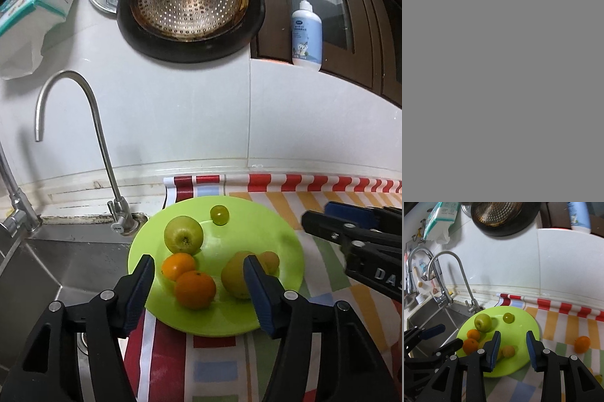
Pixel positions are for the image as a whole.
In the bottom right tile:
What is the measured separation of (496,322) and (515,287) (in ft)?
0.453

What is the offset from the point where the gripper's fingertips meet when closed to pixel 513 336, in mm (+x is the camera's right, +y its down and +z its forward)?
(8, 42, 96)

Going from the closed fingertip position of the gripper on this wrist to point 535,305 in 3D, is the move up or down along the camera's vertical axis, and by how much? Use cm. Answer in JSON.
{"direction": "up", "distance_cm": 3.3}

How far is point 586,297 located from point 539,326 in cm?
17.4

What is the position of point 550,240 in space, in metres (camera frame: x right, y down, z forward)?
(0.114, -0.161, 0.185)

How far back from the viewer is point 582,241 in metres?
0.137

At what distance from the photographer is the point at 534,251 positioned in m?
0.227

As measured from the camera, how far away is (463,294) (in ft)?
1.696

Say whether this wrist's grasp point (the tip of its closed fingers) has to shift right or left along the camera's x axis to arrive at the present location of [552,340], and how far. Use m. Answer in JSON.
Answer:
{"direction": "right", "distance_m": 0.100}

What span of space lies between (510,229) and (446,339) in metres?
0.407

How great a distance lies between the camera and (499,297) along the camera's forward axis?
0.377 metres

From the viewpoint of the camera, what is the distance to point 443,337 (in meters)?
0.296

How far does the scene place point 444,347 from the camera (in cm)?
9.9

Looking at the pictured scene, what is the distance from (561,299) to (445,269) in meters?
0.668

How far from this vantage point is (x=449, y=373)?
46mm

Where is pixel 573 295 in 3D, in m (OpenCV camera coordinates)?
(0.206, -0.021, 0.228)

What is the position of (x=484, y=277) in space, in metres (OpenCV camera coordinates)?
(-0.084, -0.103, 0.386)

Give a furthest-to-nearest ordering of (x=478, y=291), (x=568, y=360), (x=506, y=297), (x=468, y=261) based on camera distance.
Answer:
(x=478, y=291), (x=468, y=261), (x=506, y=297), (x=568, y=360)

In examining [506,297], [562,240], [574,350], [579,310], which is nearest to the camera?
[574,350]

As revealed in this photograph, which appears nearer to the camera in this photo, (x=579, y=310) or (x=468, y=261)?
(x=579, y=310)

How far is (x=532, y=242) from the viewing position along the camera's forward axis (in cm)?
21.5

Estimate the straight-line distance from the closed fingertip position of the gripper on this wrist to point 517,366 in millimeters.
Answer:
78

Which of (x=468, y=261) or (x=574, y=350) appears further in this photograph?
(x=468, y=261)

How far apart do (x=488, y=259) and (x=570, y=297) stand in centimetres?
30.6

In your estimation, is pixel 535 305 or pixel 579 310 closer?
pixel 579 310

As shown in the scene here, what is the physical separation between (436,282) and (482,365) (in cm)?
101.5

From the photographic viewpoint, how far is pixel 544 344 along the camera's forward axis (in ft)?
0.619
